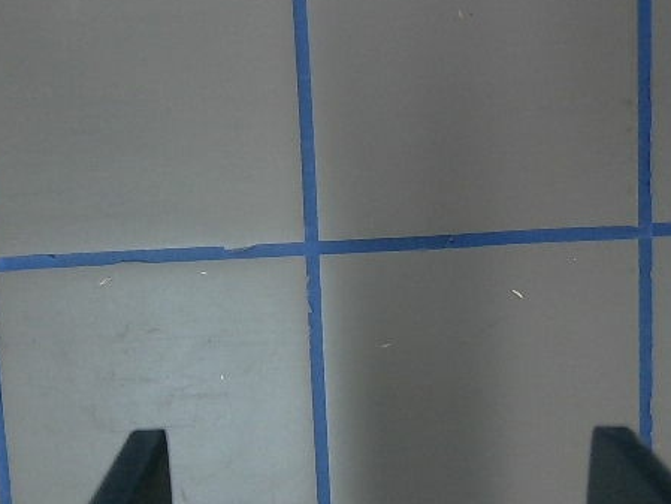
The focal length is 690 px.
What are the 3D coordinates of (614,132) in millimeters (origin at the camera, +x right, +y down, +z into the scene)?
(201, -86, 507)

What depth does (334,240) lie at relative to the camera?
50.3 centimetres

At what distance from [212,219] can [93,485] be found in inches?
8.50

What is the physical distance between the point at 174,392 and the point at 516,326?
0.835 feet

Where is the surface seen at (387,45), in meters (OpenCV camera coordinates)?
(0.037, -0.147, 0.502)

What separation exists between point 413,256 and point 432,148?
79 mm

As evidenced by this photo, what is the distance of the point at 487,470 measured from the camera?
50.5 cm

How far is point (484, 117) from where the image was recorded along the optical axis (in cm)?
50.4

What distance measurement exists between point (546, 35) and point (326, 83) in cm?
16.0

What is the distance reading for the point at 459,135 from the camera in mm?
504

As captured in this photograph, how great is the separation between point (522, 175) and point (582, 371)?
0.149m

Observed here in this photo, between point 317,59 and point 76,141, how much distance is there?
0.183 meters

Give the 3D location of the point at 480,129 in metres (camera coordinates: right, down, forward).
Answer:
(0.104, -0.088, 0.504)

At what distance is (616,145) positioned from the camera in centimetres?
50.7

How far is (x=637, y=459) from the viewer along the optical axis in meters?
0.121

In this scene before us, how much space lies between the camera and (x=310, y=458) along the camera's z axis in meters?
0.504

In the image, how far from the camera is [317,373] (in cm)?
50.4

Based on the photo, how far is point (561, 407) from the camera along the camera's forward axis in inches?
19.92
